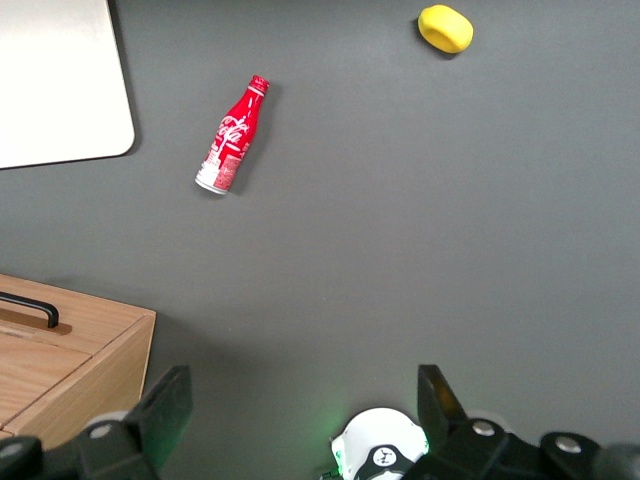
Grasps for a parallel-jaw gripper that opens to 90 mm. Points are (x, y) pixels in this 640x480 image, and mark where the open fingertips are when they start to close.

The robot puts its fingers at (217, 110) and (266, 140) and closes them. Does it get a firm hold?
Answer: Yes

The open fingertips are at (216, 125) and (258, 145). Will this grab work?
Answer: Yes

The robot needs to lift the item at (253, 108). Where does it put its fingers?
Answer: [[216, 124], [257, 145]]

